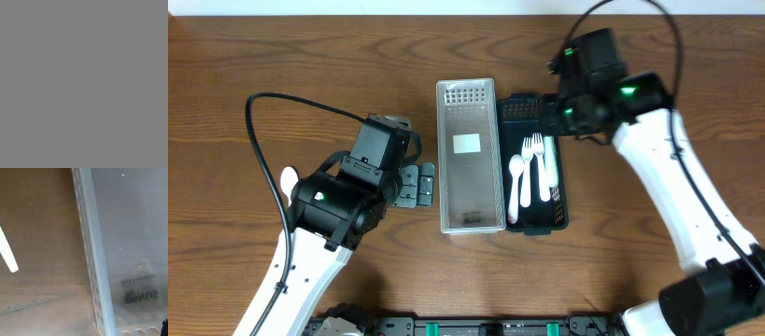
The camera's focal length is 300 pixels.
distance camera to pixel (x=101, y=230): 12.8 inches
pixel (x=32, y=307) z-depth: 12.3 inches
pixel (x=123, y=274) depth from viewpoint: 13.1 inches
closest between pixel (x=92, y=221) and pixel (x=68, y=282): Pixel (x=92, y=221)
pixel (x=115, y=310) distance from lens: 13.0 inches
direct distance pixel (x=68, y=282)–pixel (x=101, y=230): 2.5 inches
